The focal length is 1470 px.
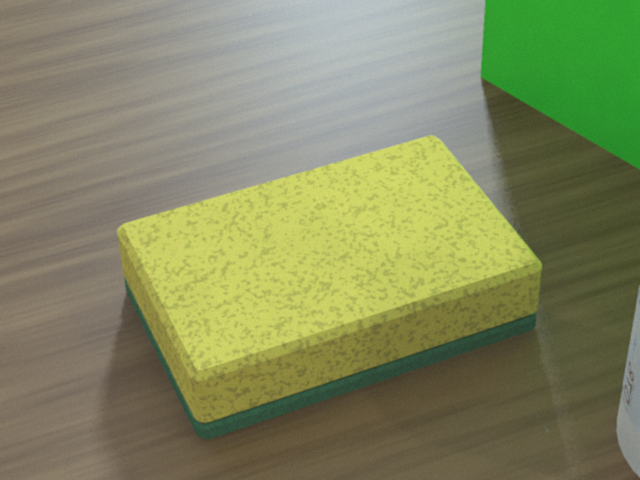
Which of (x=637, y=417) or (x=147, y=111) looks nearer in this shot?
(x=637, y=417)

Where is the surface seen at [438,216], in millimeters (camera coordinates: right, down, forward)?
(35, -7, 435)

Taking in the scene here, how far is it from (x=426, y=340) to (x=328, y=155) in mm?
105

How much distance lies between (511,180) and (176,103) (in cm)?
12.4

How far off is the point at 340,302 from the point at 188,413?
0.052 m

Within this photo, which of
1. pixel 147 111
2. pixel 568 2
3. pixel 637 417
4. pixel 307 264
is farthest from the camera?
pixel 147 111

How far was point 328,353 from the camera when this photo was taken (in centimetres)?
40.3

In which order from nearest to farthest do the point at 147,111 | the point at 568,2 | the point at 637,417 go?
the point at 637,417
the point at 568,2
the point at 147,111

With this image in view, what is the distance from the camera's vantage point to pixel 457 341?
16.72 inches

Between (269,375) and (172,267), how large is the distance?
0.150ft

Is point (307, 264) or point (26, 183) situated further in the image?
point (26, 183)

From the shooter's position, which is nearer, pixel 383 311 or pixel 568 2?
pixel 383 311

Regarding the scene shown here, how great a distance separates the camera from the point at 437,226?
43.1cm

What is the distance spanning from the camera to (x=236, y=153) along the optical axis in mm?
502

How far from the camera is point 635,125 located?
1.585ft

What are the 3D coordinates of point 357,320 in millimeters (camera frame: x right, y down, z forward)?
(10, 22, 403)

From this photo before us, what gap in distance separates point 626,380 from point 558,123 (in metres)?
0.144

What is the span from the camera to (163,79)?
53.6 cm

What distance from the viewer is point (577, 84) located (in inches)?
19.51

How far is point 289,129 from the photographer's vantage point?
512 mm

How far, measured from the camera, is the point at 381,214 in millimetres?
436

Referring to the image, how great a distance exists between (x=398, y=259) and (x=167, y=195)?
0.328 ft

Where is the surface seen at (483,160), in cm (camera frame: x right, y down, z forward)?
(5.5, -2.7, 49.7)
